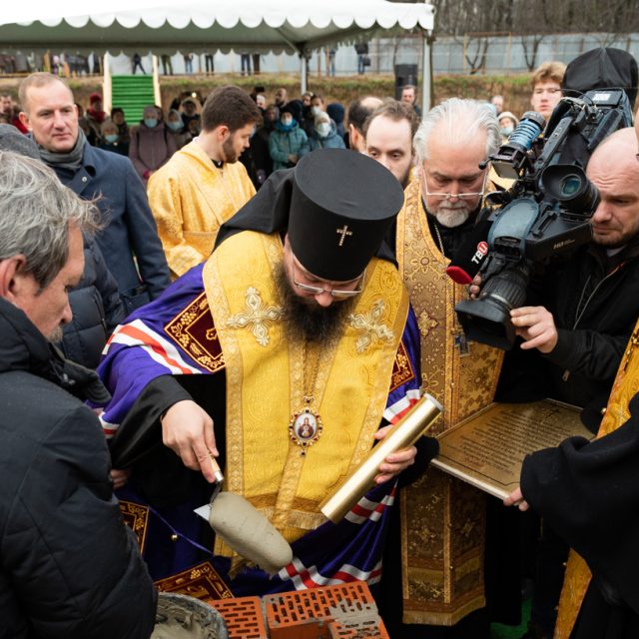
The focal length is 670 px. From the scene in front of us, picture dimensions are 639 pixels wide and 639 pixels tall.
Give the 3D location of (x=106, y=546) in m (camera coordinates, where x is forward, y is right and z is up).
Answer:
(1.34, -0.42, -0.45)

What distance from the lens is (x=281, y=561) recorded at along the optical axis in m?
1.83

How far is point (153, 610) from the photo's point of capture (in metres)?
1.48

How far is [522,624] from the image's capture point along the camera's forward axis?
325cm

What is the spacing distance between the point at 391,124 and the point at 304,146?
670cm

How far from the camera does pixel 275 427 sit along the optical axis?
226cm

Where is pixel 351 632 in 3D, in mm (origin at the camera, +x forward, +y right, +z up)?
(1766, 85, -821)

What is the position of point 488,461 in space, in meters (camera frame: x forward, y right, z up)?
(2.21, 0.56, -0.47)

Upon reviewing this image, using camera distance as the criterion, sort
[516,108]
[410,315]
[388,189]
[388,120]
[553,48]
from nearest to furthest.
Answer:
[388,189] < [410,315] < [388,120] < [516,108] < [553,48]

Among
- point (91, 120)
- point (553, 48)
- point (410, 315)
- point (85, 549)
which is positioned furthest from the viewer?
point (553, 48)

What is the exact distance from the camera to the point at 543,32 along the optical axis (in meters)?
27.3

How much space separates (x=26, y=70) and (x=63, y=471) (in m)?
26.0

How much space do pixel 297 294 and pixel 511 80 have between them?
80.9ft

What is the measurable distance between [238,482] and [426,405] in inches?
26.9

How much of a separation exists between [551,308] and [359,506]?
100 centimetres

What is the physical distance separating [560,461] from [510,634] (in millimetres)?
1805

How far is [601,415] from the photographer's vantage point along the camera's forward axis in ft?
7.52

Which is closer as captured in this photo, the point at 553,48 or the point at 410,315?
the point at 410,315

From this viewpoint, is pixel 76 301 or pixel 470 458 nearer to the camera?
pixel 470 458

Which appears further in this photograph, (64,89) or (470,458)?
(64,89)

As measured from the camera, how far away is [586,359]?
85.4 inches

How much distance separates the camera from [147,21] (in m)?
7.63

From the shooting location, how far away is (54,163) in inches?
146
